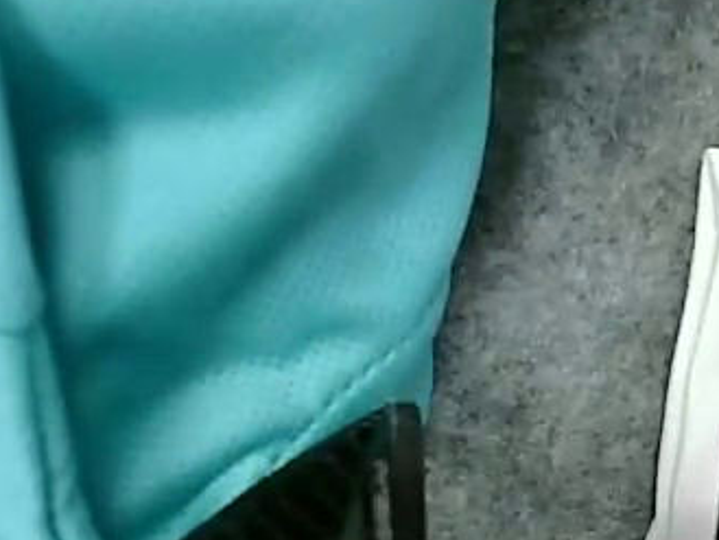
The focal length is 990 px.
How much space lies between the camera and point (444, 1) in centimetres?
10.5

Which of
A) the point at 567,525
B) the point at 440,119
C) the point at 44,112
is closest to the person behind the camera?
the point at 44,112

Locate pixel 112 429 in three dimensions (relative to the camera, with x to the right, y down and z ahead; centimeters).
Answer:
(-2.6, 1.7, 10.8)

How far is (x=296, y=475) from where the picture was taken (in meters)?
0.115

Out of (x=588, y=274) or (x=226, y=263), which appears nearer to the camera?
(x=226, y=263)

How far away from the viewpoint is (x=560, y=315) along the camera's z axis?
0.500 ft

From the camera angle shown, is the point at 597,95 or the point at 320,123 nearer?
the point at 320,123

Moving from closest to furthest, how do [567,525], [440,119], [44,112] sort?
[44,112]
[440,119]
[567,525]

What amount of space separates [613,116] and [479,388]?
4.7cm

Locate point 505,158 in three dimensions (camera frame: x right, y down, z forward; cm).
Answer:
(2.3, -1.7, 15.2)

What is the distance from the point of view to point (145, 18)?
91 millimetres

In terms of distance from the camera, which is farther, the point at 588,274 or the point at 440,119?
the point at 588,274

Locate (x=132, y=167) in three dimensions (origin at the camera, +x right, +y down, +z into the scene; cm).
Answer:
(-2.2, -1.0, 9.9)

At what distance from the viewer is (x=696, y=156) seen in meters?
0.154

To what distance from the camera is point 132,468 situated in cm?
11.0

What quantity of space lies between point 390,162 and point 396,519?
43 mm

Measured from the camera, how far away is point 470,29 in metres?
0.113

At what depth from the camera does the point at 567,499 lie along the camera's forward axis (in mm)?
152

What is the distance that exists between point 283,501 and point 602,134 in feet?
0.258

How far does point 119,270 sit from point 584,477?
85 mm

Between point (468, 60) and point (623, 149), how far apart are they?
0.047 meters

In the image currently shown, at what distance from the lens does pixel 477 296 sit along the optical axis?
0.152 meters
